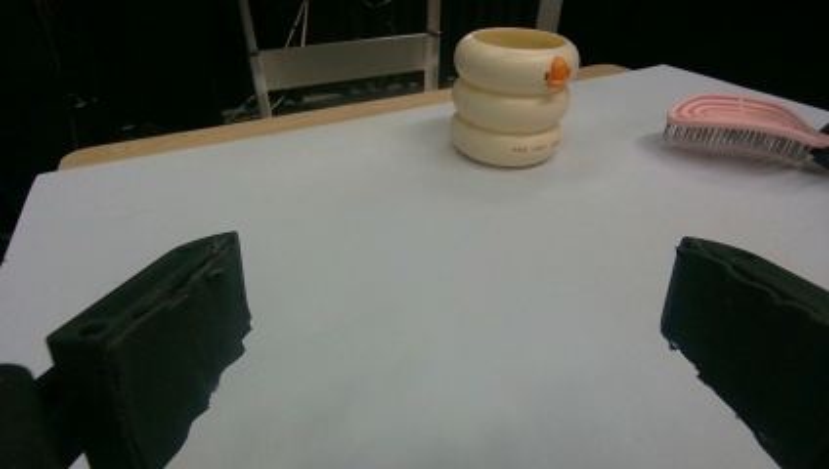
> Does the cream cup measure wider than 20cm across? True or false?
false
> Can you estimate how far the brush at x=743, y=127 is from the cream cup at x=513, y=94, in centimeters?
21.7
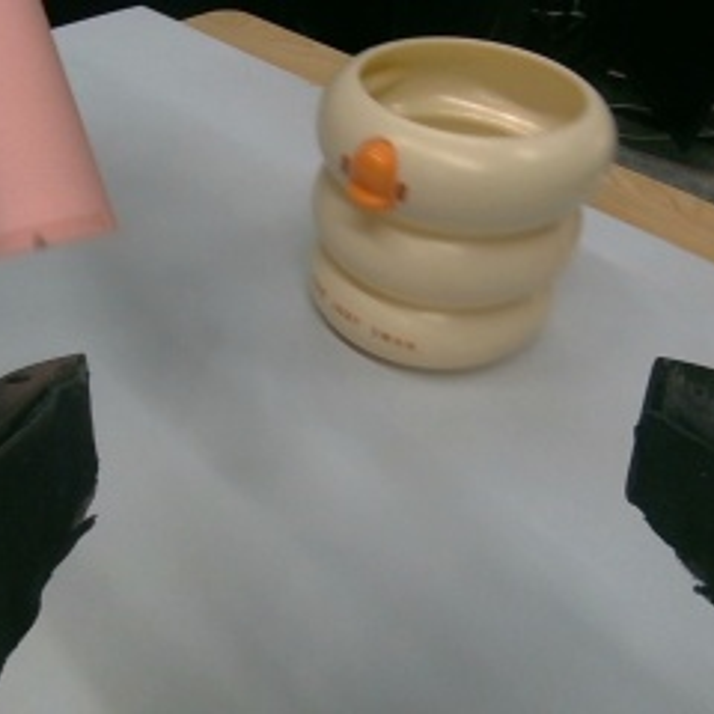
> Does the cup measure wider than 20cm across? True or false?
false
